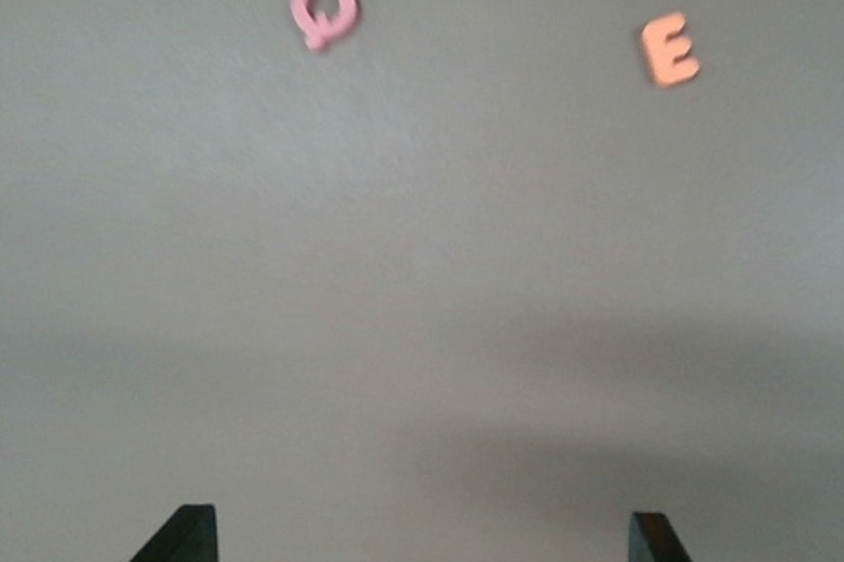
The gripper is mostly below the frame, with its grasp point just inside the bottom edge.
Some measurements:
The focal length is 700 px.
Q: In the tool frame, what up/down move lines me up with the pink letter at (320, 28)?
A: up by 17.2 centimeters
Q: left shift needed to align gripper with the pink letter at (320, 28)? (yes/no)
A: yes
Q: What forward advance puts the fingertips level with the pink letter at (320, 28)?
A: approximately 20.3 centimeters
